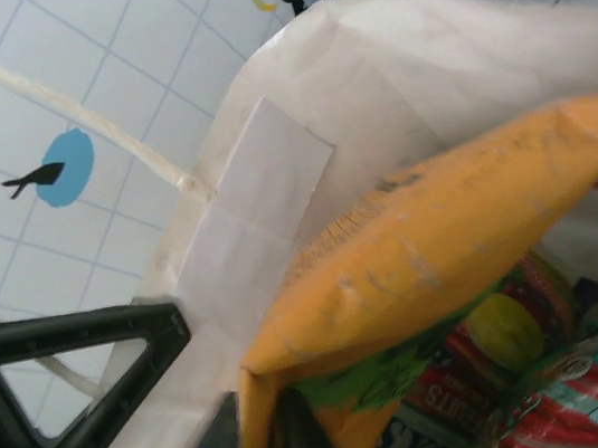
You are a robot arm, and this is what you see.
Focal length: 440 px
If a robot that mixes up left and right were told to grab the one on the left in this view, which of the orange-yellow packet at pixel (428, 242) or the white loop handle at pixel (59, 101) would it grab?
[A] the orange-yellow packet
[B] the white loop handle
A
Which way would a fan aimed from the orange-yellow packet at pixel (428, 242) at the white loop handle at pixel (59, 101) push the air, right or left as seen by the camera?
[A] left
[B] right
A
